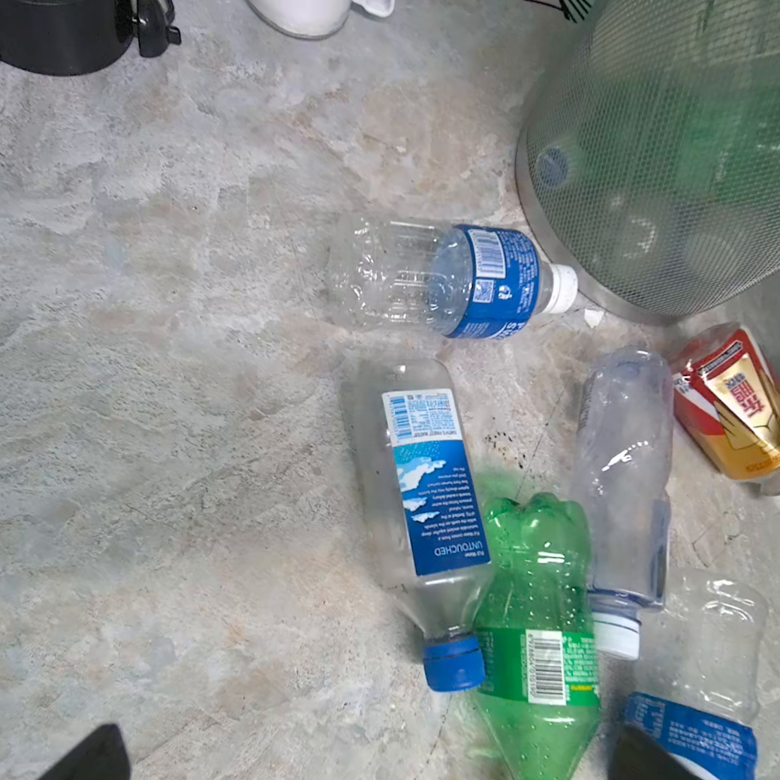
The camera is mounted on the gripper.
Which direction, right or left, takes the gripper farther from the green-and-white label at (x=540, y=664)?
left
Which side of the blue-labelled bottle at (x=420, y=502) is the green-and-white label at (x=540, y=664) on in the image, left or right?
right
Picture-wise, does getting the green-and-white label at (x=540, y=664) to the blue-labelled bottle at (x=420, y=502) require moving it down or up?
up
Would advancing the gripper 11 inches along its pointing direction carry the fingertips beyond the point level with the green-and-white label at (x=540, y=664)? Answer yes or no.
yes
